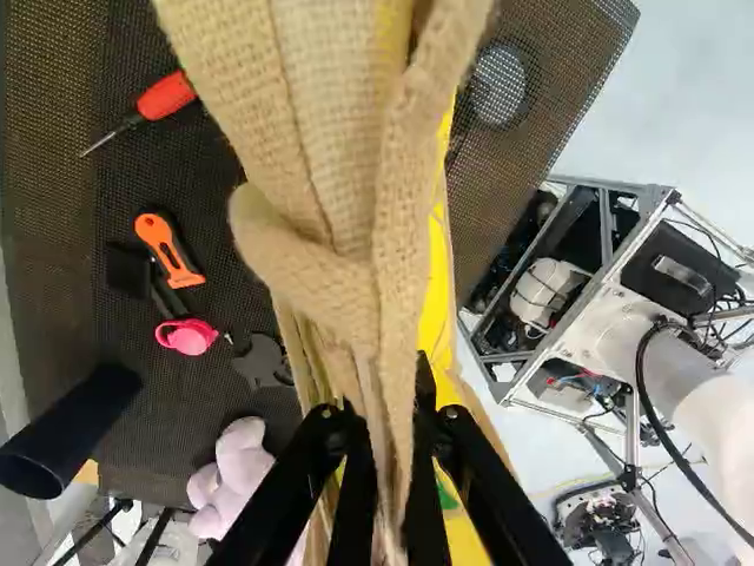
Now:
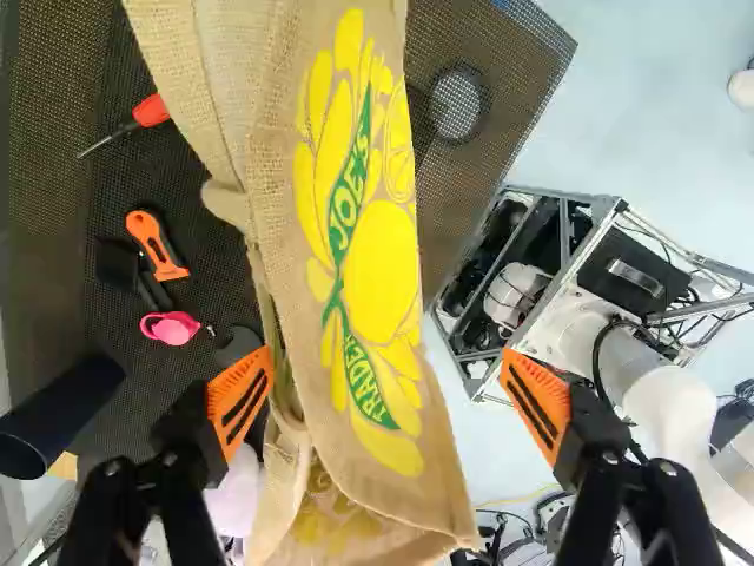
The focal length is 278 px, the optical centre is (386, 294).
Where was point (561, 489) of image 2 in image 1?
[579, 486]
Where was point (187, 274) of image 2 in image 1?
[203, 280]
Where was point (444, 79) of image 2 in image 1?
[489, 56]
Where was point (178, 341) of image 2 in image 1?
[195, 351]
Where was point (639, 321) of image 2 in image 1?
[684, 322]
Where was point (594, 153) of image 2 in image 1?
[629, 137]
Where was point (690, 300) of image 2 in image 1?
[737, 298]
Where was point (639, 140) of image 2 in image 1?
[677, 122]
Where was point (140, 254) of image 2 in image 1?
[152, 259]
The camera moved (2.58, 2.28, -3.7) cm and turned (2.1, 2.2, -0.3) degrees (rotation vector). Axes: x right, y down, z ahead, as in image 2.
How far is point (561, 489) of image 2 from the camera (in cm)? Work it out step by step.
Same point in image 1: (579, 486)
Lens distortion: small
Corrected for the turn = (579, 486) rotated by (-2.1, -2.2, 0.3) degrees = (567, 497)
Parallax in y = 497 - 489 = 8 px, too small to triangulate
Depth ~ 184.3 cm
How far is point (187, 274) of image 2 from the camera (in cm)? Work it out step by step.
Same point in image 1: (203, 280)
Lens distortion: small
Corrected for the turn = (203, 280) rotated by (-2.1, -2.2, 0.3) degrees = (188, 289)
Parallax in y = 289 - 274 = 15 px
Pixels from centre = 289 - 294 = -5 px
Depth = (focal length * move down - pixels from centre * move ahead) / parallax = (278 * 2.28 - (-5) * (-3.7)) / 15 = (633.84 - 18.5) / 15 = 615.34 / 15 = 41.0 cm
